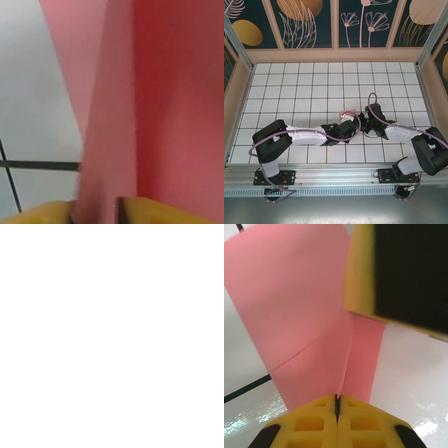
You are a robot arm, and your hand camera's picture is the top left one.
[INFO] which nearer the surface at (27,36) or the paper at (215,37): The paper at (215,37).
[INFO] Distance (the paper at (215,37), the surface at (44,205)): 6 cm.
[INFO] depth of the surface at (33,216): 8 cm.
